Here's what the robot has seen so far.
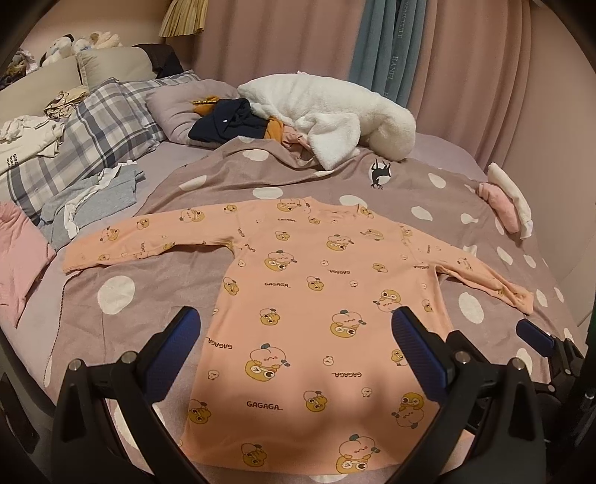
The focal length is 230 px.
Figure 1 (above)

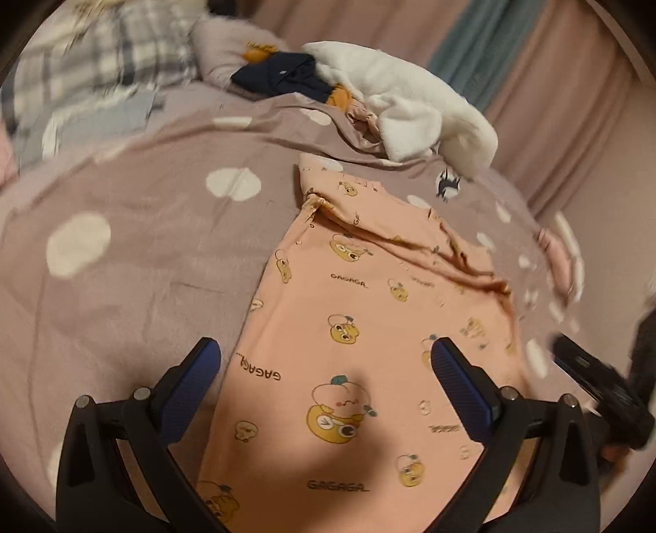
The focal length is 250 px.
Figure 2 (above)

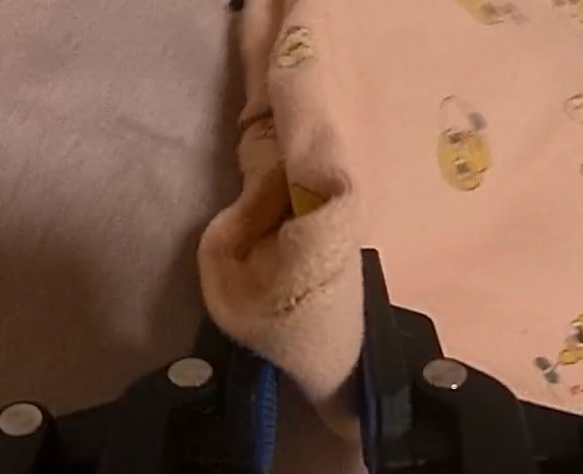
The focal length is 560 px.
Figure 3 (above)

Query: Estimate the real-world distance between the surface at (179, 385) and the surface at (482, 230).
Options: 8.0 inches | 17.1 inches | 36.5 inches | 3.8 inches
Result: 3.8 inches
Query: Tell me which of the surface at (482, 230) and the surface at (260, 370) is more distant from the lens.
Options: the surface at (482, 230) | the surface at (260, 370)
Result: the surface at (482, 230)
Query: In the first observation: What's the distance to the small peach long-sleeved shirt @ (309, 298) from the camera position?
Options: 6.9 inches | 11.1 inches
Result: 11.1 inches
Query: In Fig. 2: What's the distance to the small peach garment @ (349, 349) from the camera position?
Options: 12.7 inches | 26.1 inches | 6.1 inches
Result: 6.1 inches
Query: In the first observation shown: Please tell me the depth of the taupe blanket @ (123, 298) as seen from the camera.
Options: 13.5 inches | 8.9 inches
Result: 8.9 inches
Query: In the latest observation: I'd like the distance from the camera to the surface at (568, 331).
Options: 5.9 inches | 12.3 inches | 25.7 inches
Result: 5.9 inches
